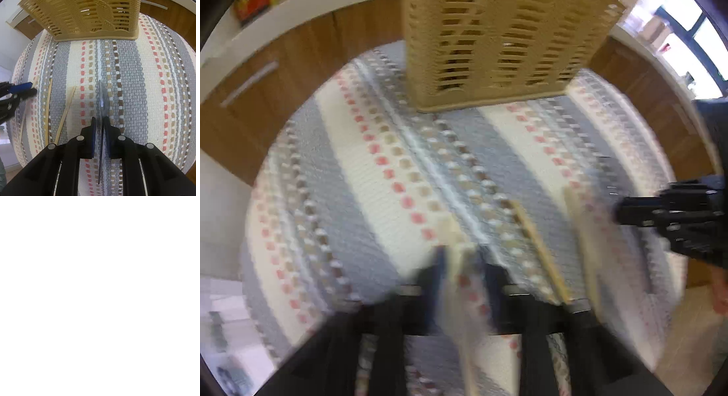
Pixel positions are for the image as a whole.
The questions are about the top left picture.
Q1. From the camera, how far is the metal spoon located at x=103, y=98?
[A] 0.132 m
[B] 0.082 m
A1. A

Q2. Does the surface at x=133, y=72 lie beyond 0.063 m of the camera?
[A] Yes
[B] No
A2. A

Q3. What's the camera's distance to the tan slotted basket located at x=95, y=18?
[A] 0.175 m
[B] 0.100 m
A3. B

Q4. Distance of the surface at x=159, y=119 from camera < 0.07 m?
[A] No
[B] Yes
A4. A

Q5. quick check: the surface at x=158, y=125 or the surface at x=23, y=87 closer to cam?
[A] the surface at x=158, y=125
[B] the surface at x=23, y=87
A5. A

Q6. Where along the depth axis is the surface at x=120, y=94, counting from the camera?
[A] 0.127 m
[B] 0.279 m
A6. A

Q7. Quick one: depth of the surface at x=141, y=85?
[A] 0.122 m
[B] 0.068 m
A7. A

